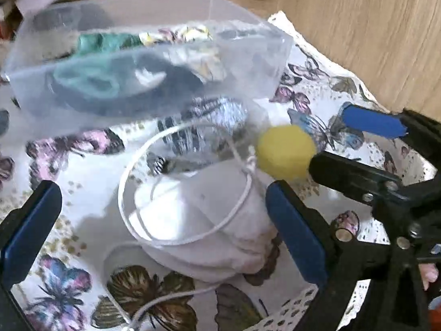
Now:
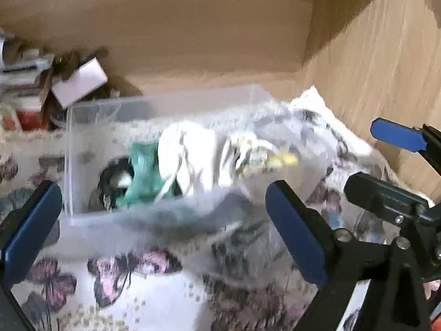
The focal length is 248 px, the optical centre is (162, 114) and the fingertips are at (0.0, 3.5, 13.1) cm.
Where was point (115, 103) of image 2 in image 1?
[73, 11]
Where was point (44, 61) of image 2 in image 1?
out of view
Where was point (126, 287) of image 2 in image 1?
[62, 168]
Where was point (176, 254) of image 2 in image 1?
[118, 133]
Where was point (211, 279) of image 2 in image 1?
[155, 159]
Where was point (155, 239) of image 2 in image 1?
[97, 117]
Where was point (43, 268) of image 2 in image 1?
out of view
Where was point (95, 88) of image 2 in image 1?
out of view
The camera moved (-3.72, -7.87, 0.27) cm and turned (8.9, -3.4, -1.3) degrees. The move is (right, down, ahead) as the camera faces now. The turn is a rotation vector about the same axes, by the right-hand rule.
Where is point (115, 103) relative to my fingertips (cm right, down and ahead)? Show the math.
Match in image 1: (73, 11)
Lens distortion: too large to triangulate
Depth by eye ≈ 30.4 cm
Right of the camera = (x - centre x) · depth / focal length = (115 - 162) · 30.4 / 248 = -5.8 cm
Down from the camera = (y - centre y) · depth / focal length = (103 - 114) · 30.4 / 248 = -1.3 cm
From the fingertips = (right, down, depth) - fingertips = (-5.8, -1.3, 30.4) - (0.0, 3.5, 13.1) = (-5.8, -4.8, 17.3) cm
Is that point where the fingertips would close? no
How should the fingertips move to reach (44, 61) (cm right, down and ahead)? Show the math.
Match in image 1: out of view, so can't triangulate
Depth by eye ≈ 25.5 cm
Right of the camera ≈ -13.5 cm
Down from the camera ≈ -6.1 cm
From the fingertips = (right, down, depth) - fingertips = (-13.5, -6.1, 25.5) - (0.0, 3.5, 13.1) = (-13.5, -9.6, 12.4) cm
Is that point where the fingertips would close? no
